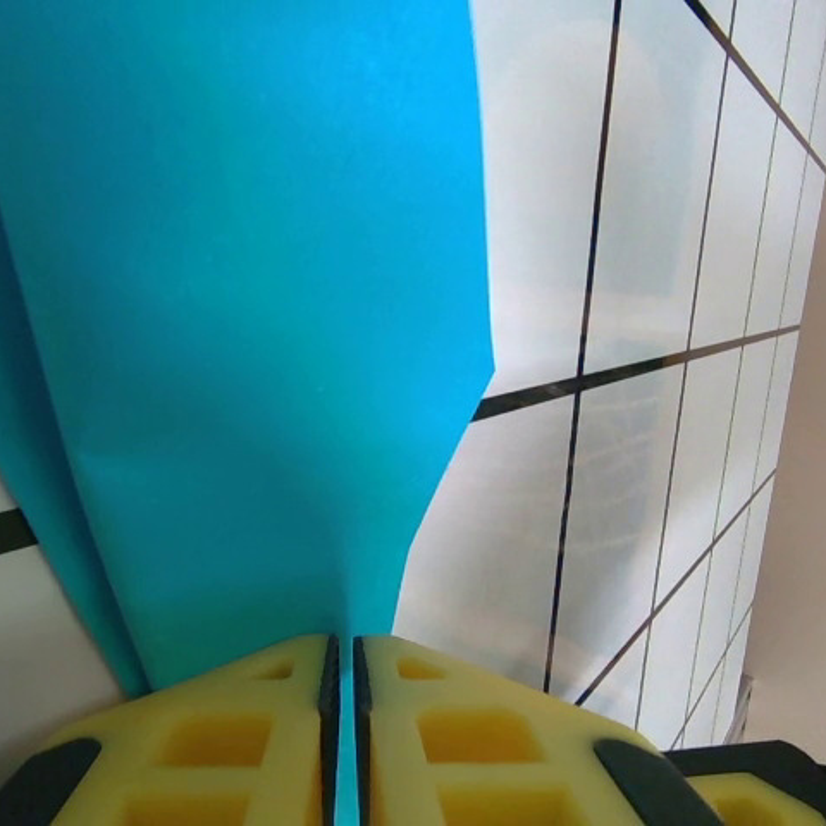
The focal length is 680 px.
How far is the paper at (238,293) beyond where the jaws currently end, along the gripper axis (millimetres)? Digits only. 6
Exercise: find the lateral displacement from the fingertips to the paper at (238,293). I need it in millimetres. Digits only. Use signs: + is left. 12
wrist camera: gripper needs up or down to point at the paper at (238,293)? up
